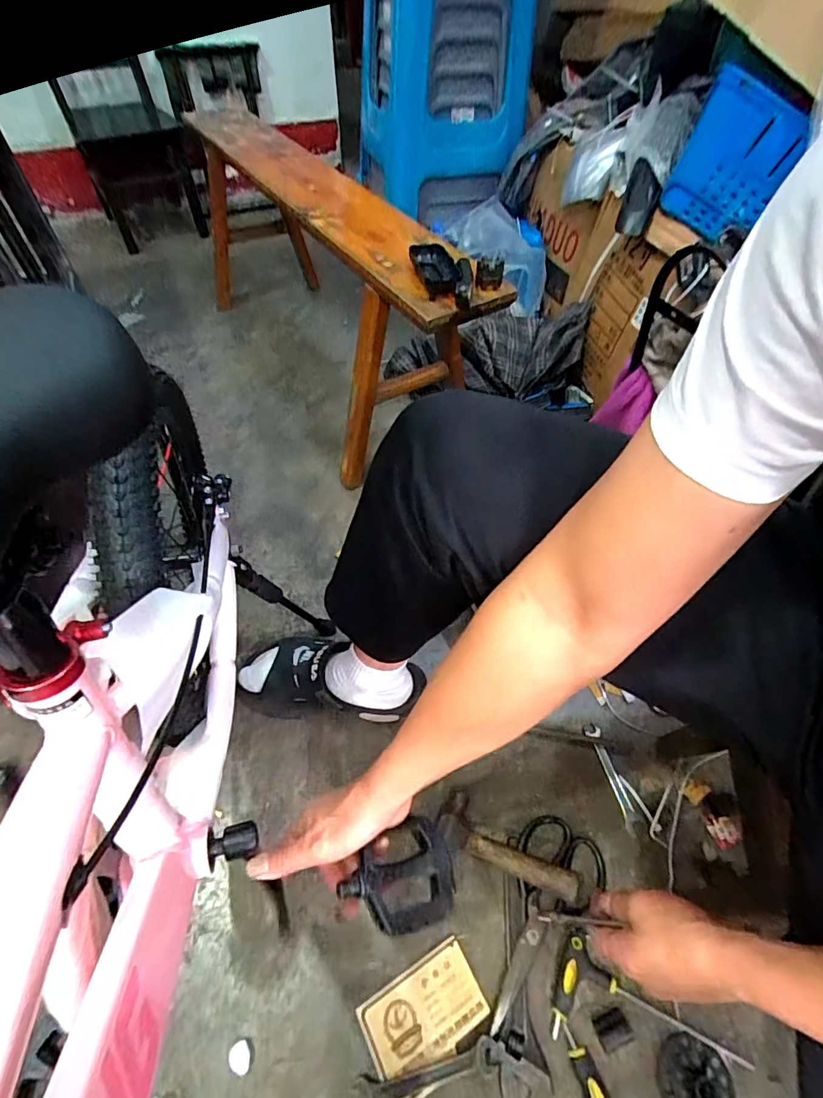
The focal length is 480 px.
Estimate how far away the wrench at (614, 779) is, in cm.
66.9
